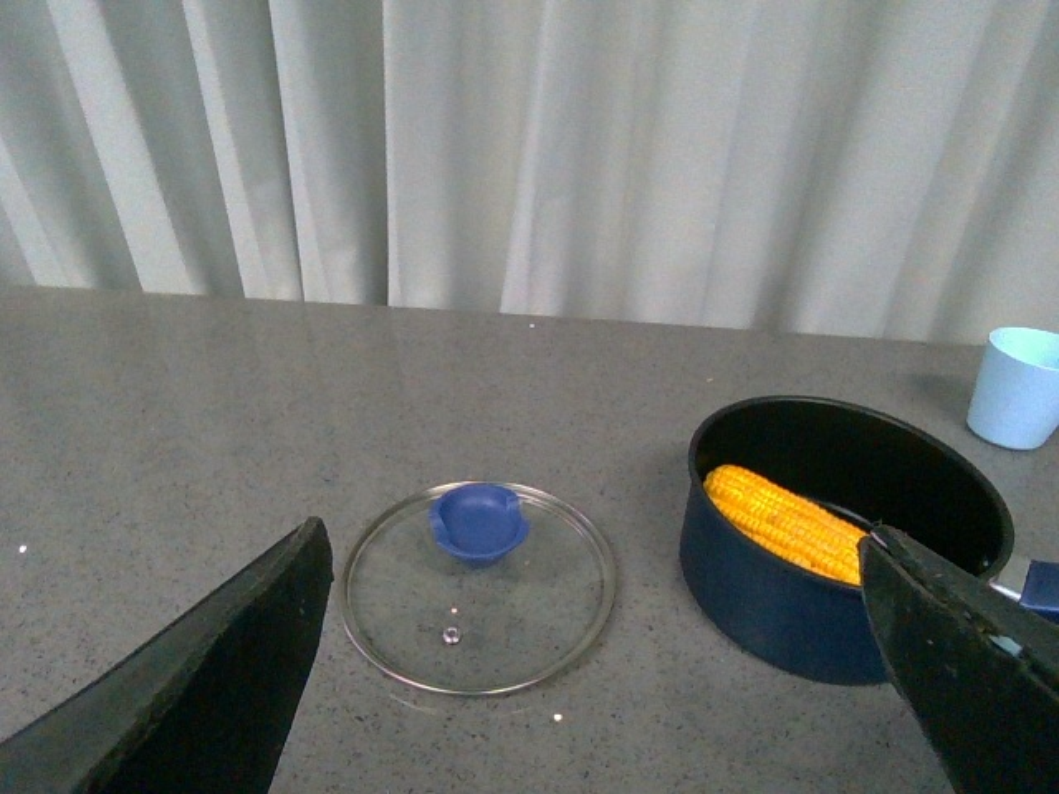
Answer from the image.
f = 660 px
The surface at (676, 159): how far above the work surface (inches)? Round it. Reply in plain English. Its height is 7 inches.
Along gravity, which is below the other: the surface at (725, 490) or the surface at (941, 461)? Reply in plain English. The surface at (725, 490) is lower.
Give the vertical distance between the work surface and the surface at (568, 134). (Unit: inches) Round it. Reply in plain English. It's 8 inches up.
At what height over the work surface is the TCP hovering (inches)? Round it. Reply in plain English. The tips are 9 inches up.
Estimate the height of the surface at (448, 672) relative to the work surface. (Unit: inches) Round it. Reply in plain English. Its height is 0 inches.
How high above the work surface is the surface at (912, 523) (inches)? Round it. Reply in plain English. Its height is 1 inch.
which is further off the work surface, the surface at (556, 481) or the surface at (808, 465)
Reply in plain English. The surface at (808, 465) is higher.
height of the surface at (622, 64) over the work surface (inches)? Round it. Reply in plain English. It's 10 inches up.
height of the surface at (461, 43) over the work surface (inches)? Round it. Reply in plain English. Its height is 11 inches.
